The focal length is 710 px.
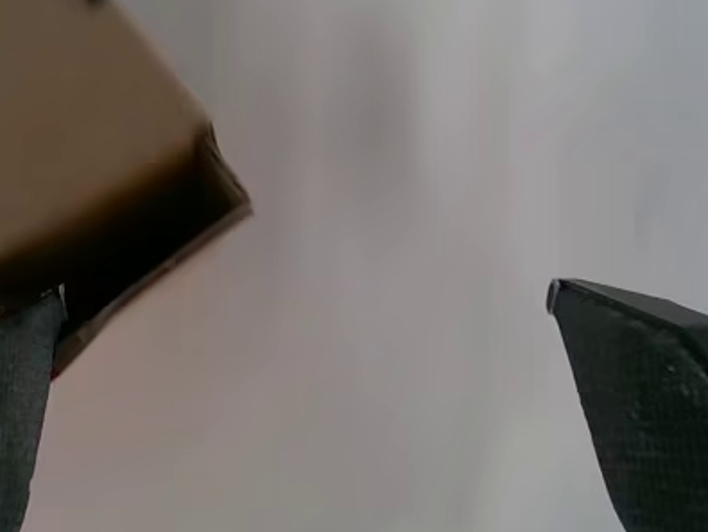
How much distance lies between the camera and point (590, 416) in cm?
9.4

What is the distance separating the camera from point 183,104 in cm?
10.4

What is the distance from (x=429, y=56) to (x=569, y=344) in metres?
0.101

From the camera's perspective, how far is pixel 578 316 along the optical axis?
0.320ft

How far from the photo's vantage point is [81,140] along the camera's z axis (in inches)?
3.92

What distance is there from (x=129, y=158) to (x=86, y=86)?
0.013 meters

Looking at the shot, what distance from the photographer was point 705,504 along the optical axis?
2.84 inches

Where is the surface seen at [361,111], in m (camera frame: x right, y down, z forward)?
(0.001, -0.037, 0.170)

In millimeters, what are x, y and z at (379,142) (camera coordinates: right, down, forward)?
(5, -29, 168)

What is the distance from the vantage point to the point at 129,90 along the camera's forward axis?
0.103 m

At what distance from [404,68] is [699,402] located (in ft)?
0.404

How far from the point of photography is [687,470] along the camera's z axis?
0.075 meters

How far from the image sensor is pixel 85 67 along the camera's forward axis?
0.102m

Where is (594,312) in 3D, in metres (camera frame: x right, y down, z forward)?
(0.030, 0.006, 0.093)

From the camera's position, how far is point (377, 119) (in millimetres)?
170
